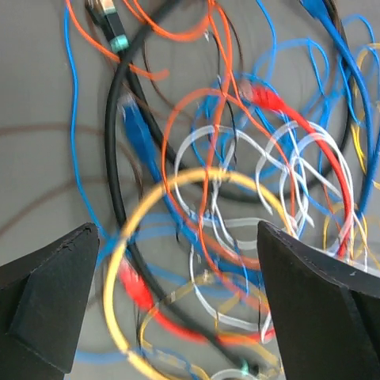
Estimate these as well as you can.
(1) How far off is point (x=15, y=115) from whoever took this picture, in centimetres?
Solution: 17 cm
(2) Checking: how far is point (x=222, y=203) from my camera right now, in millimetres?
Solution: 251 mm
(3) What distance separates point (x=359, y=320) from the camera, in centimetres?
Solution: 7 cm
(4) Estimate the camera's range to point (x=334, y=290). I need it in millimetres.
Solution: 75 mm
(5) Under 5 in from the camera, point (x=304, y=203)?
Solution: No
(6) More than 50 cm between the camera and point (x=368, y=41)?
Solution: No
